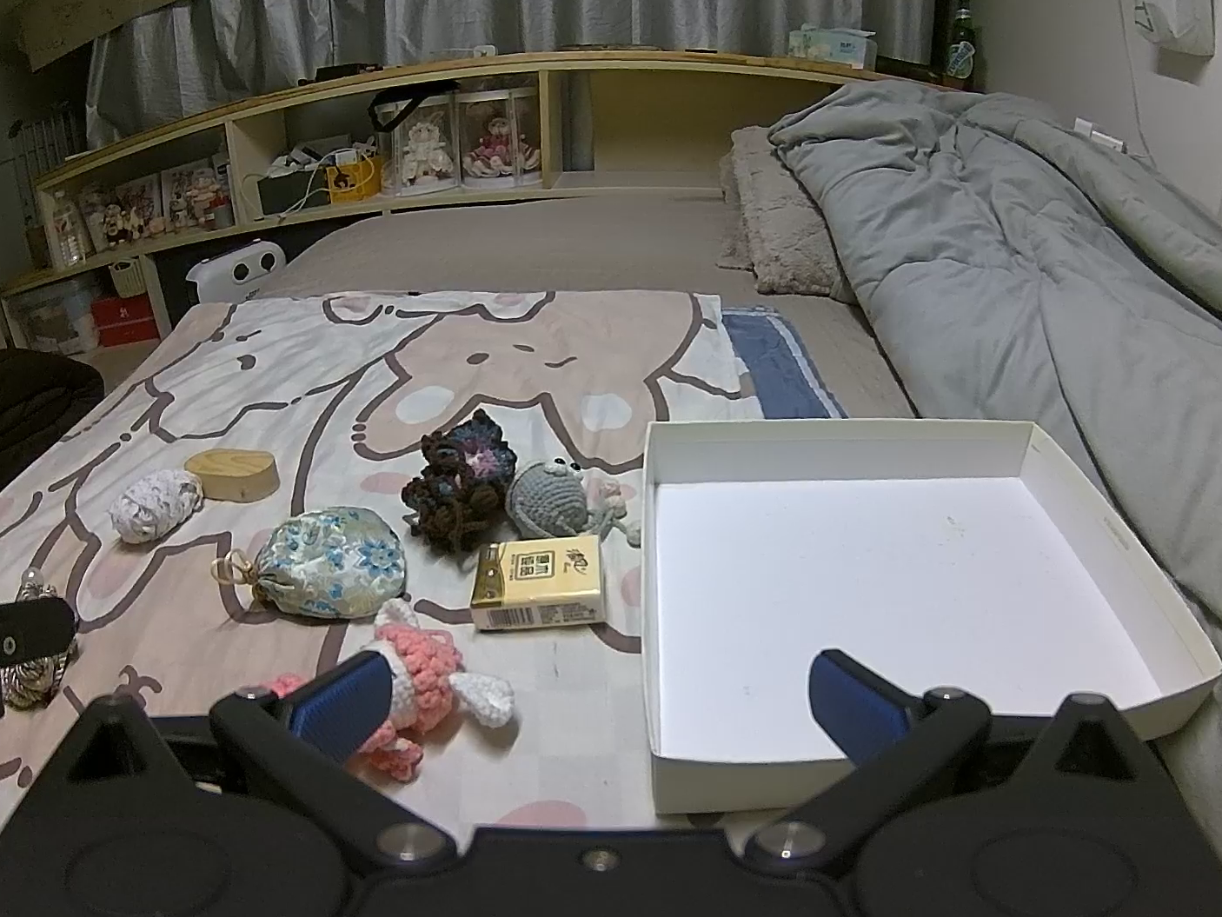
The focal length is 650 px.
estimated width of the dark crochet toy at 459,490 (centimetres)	5.8
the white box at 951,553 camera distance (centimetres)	39.1
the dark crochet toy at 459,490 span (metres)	0.096
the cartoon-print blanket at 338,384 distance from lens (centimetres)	60.1
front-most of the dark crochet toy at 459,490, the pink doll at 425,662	pink doll
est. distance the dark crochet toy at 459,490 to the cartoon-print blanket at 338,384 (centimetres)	28.7
